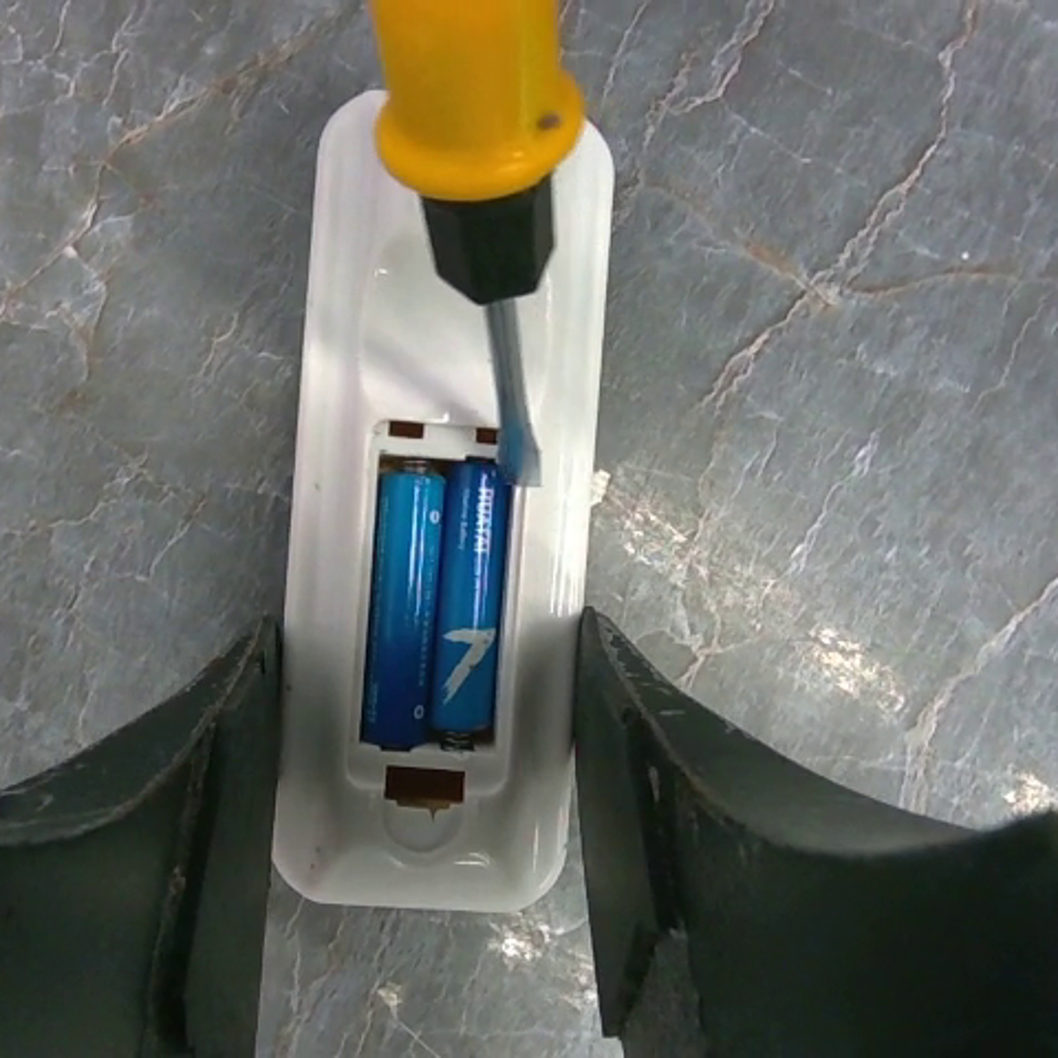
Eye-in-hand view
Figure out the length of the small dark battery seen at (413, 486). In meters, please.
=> About 0.045 meters
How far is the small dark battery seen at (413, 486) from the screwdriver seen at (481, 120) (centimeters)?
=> About 7.0 centimeters
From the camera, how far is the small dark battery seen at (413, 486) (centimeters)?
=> About 13.4 centimeters
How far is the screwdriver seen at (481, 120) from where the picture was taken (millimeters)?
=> About 70 millimeters
